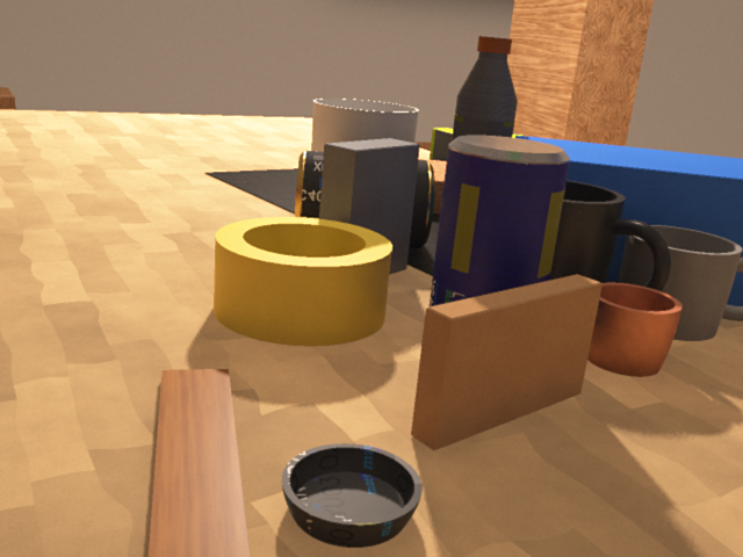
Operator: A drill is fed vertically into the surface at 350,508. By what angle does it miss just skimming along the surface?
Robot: 90°
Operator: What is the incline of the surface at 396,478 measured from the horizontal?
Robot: 71°
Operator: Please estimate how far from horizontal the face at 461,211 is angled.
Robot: 90°
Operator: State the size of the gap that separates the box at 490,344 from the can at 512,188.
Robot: 0.02 metres
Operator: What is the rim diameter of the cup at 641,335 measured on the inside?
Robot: 0.04 metres
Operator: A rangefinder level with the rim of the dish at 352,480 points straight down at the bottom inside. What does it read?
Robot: 0.01 metres
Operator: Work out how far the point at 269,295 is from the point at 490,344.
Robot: 0.14 metres
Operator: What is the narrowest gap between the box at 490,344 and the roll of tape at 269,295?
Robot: 0.10 metres
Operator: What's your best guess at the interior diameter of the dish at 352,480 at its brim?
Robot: 0.05 metres
